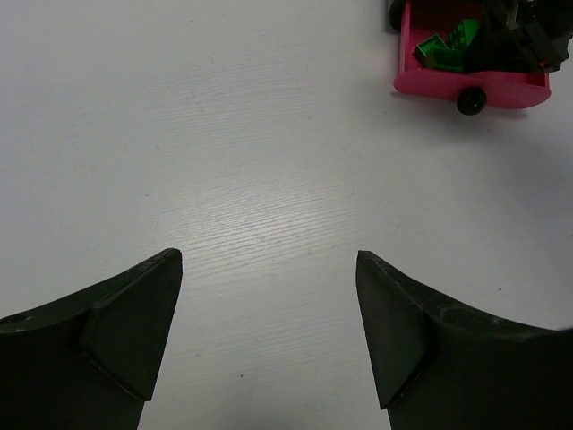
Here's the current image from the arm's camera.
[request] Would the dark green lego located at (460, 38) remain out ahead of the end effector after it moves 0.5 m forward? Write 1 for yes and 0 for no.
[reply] 0
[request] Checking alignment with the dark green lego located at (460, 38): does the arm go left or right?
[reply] right
